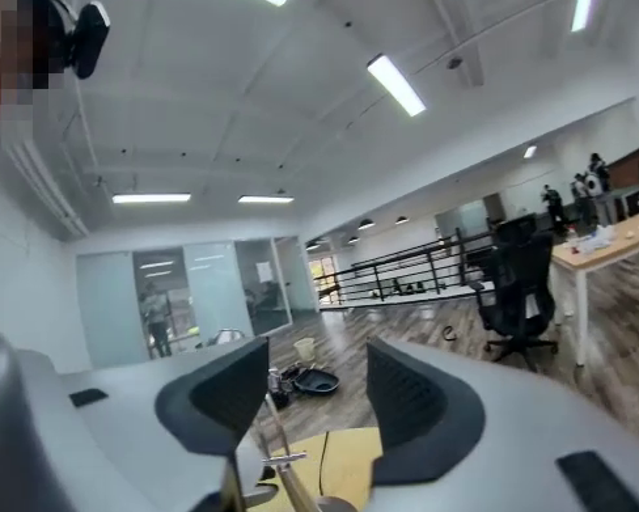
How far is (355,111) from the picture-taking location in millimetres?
3040

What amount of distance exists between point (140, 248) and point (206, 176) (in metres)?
2.037

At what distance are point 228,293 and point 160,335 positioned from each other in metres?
1.666

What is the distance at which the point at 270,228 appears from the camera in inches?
208.63

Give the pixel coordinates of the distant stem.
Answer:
(287, 475)

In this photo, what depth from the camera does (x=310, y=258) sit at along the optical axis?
19.347 feet

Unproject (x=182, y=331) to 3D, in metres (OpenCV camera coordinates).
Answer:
(-2.718, 1.560, 3.385)

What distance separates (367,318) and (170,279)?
4.053 m

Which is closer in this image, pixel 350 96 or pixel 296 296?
pixel 350 96

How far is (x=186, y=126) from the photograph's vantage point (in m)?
2.408

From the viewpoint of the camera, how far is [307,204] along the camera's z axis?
18.295ft

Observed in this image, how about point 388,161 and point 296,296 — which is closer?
point 388,161

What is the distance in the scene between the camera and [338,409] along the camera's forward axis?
146.3cm

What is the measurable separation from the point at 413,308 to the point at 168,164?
529.3 centimetres

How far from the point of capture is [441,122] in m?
2.766

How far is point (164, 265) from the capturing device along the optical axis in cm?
346.0

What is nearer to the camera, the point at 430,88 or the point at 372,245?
the point at 430,88

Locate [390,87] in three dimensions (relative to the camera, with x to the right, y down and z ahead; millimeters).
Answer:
(771, -1774, 1620)
